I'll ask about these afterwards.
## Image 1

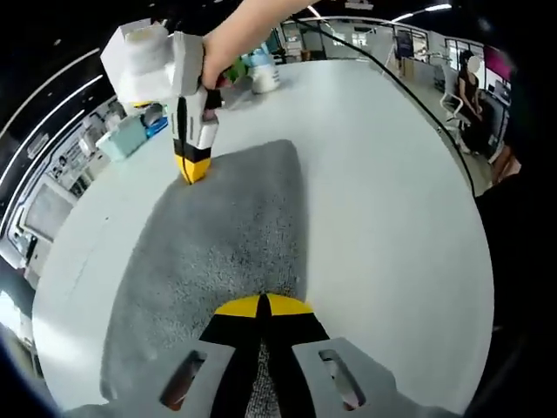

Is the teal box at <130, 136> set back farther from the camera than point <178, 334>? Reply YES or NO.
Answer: YES
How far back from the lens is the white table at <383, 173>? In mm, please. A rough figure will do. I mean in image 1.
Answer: 175
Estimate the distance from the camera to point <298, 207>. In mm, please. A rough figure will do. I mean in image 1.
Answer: 167
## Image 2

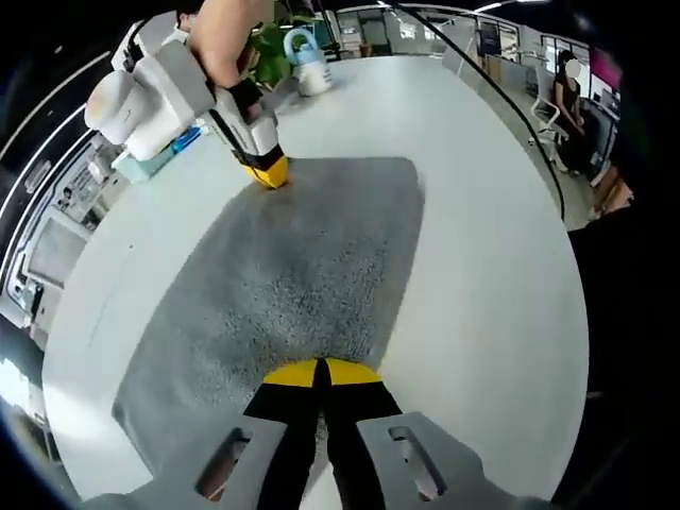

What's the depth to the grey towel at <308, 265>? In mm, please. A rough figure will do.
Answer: 148
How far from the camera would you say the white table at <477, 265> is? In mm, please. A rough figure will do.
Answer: 136
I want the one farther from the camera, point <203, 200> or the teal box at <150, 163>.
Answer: teal box at <150, 163>
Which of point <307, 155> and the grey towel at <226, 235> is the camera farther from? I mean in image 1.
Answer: point <307, 155>
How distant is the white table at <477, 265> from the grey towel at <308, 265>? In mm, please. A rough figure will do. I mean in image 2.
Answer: 120
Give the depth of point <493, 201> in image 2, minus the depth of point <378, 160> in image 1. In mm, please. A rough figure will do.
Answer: -26
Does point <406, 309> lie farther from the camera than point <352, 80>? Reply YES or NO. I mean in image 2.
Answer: NO
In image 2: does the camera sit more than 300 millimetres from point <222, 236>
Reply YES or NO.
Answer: NO
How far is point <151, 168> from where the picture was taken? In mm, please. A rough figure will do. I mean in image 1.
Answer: 345
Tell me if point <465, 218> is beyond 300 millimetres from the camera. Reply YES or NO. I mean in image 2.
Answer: NO
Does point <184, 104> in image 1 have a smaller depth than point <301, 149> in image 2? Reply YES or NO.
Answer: YES
